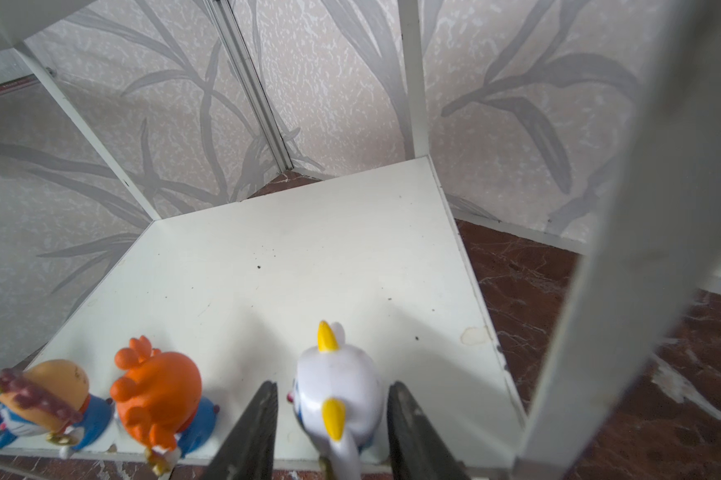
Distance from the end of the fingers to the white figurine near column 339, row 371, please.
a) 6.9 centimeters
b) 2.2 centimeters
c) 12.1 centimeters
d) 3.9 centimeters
b)
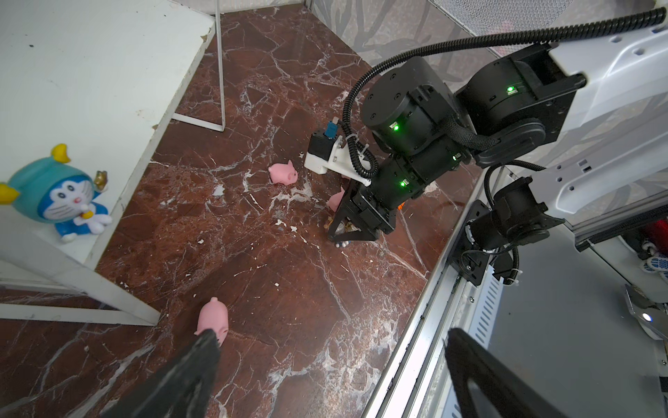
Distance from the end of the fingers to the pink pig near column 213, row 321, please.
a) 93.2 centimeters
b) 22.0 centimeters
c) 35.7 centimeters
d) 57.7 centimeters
b)
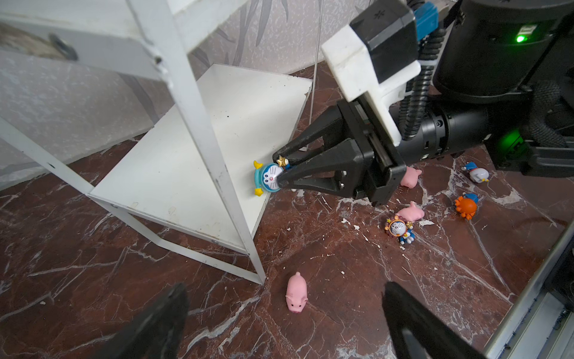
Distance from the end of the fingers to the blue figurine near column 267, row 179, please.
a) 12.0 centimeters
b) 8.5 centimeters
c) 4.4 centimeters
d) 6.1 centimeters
a)
